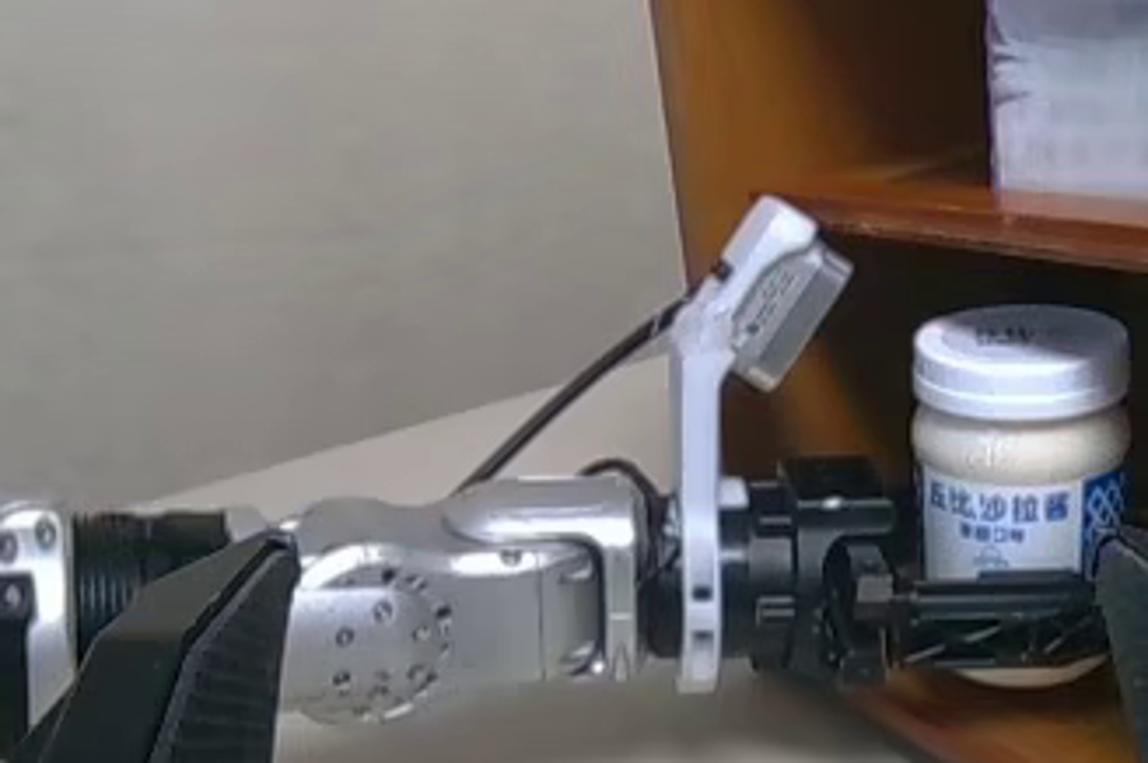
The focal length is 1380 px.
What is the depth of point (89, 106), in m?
0.892
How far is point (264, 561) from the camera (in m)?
0.104
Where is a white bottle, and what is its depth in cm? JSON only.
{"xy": [1016, 386], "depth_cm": 34.7}
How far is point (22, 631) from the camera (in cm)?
31.7
